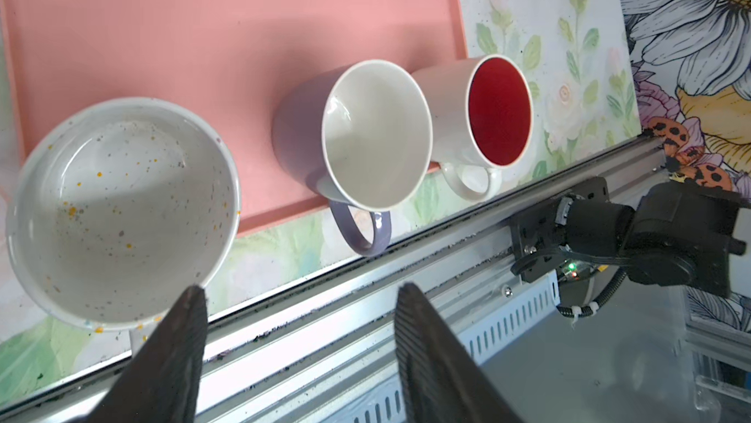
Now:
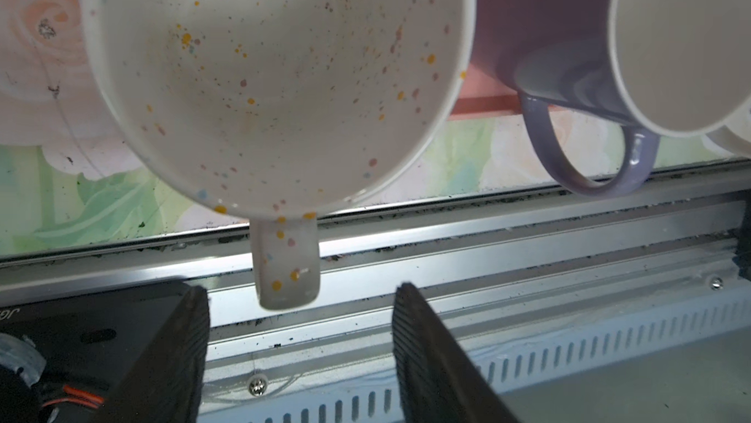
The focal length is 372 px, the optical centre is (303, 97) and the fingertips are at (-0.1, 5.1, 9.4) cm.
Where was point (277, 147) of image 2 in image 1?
[146, 279]
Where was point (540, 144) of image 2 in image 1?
[343, 227]
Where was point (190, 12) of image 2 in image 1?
[74, 191]
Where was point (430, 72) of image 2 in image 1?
[225, 212]
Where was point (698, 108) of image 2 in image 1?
[401, 190]
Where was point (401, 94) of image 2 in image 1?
[215, 227]
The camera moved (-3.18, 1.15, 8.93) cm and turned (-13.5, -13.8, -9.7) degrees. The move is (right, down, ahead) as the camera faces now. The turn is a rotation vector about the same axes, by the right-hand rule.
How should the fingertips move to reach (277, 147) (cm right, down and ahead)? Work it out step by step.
Same point in image 1: (146, 279)
Lens distortion: small
With the camera's turn undone = (146, 279) rotated by (13.5, 13.8, 9.7) degrees = (233, 154)
Disparity in x = 233 - 277 = -44 px
Pixels from centre = 233 - 303 = -70 px
Depth = (focal length * move right - pixels from centre * move ahead) / disparity = (372 * (-3.18) - (-70) * 8.93) / (-44) = (-1182.96 - (-625.1)) / (-44) = -557.86 / (-44) = 12.7 cm
Right of the camera = (x - centre x) * depth / focal length = (277 - 303) * 12.7 / 372 = -0.9 cm
Down from the camera = (y - centre y) * depth / focal length = (147 - 97) * 12.7 / 372 = 1.7 cm
From the fingertips = (right, down, depth) - fingertips = (-0.9, 1.7, 12.7) - (-0.1, 5.1, 9.4) = (-0.8, -3.4, 3.3) cm
If I closed now, would that point be between the fingertips? no
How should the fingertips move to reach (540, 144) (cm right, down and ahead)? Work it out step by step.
Same point in image 1: (343, 227)
Lens distortion: small
With the camera's turn undone = (343, 227) rotated by (13.5, 13.8, 9.7) degrees = (417, 151)
Disparity in x = 417 - 540 = -123 px
Pixels from centre = 417 - 303 = 114 px
Depth = (focal length * move right - pixels from centre * move ahead) / disparity = (372 * (-3.18) - 114 * 8.93) / (-123) = (-1182.96 - 1018.02) / (-123) = -2200.98 / (-123) = 17.9 cm
Right of the camera ~ 11.5 cm
Down from the camera ~ 2.1 cm
From the fingertips = (right, down, depth) - fingertips = (11.5, 2.1, 17.9) - (-0.1, 5.1, 9.4) = (11.6, -3.0, 8.5) cm
If I closed now, would that point be between the fingertips? no
